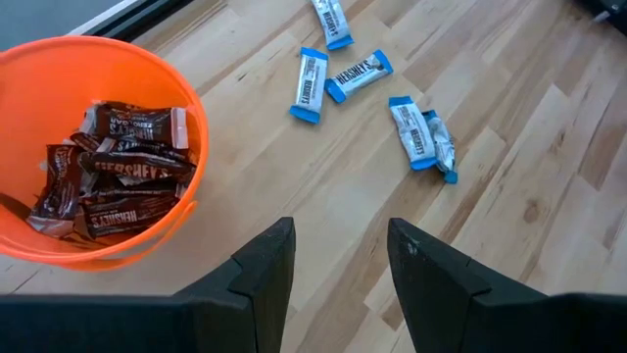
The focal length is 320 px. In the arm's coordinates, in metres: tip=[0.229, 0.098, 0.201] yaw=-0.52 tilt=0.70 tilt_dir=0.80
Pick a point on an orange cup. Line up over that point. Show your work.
Orange cup: pixel (186, 108)
Where the gripper would land: (281, 269)
Error right in the picture ≈ -0.085 m
Error up in the picture ≈ 0.109 m
Picture right, in the arm's axes = (cos(yaw), sin(yaw)) = (cos(-0.52), sin(-0.52)) = (0.868, -0.497)
Picture up, in the arm's axes = (-sin(yaw), cos(yaw)) = (0.497, 0.868)
Move = error right × picture right + error up × picture up = -0.085 × (0.868, -0.497) + 0.109 × (0.497, 0.868) = (-0.020, 0.137) m
New position = tip + move = (0.229, 0.098) + (-0.020, 0.137) = (0.209, 0.235) m
Distance to move = √((-0.020)² + 0.137²) = 0.138 m
Already lined up (within 0.02 m)? 0.138 ≥ 0.02, so no
